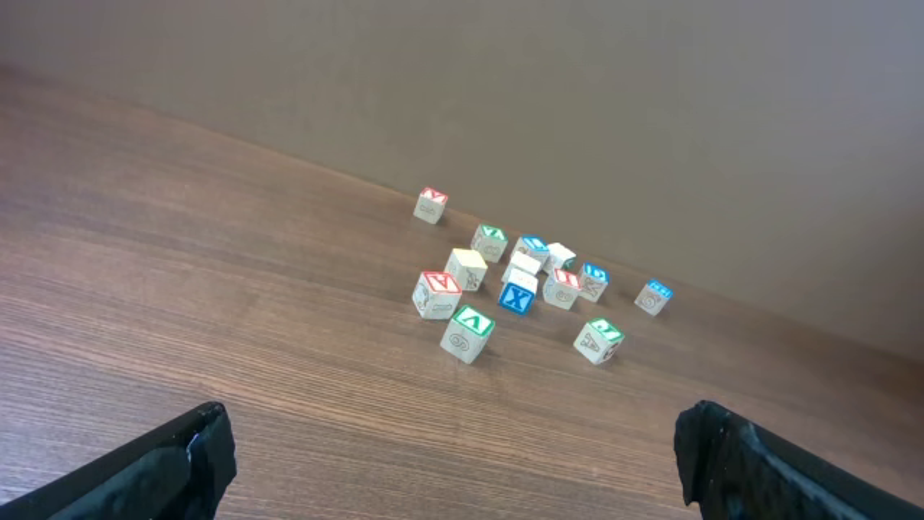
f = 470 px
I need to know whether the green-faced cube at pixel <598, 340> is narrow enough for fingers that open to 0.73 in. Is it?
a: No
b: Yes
a
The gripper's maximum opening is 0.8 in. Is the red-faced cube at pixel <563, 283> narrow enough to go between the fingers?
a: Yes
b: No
b
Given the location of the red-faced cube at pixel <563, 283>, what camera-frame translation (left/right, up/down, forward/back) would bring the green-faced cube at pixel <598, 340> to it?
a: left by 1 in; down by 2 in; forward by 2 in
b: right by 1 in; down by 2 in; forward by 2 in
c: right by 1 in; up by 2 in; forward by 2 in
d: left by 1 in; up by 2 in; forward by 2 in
d
